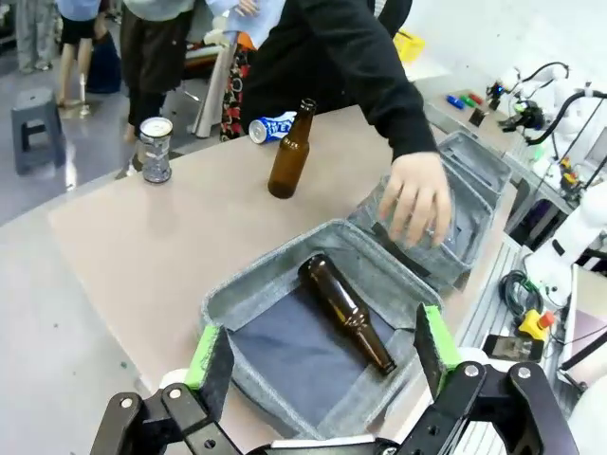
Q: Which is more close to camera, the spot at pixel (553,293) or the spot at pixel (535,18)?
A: spot at pixel (553,293)
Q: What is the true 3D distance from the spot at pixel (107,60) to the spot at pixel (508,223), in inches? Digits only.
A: 119.8
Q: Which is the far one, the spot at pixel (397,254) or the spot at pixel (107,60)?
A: spot at pixel (107,60)
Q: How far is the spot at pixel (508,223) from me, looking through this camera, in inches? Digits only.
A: 76.2
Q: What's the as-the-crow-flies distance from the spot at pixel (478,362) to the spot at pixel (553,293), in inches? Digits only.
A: 41.5
